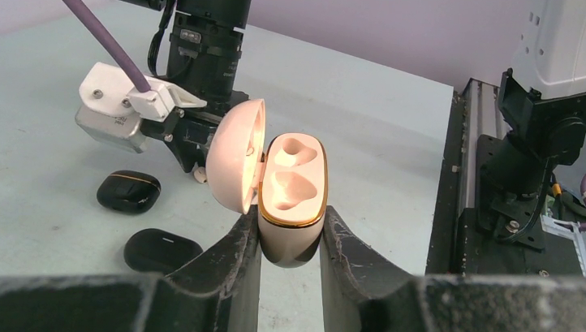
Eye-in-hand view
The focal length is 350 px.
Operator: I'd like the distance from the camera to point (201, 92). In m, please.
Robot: About 0.284 m.
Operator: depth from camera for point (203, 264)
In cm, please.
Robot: About 8.5 cm.
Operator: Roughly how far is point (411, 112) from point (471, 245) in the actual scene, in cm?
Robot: About 25.8 cm.
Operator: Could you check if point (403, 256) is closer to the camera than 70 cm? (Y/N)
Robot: Y.
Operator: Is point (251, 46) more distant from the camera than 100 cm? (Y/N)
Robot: N.
